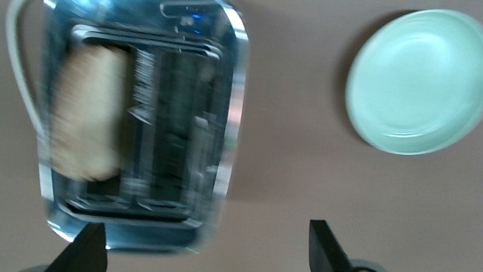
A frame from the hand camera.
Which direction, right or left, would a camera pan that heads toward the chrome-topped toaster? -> Left.
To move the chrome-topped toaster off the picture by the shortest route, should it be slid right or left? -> Left.
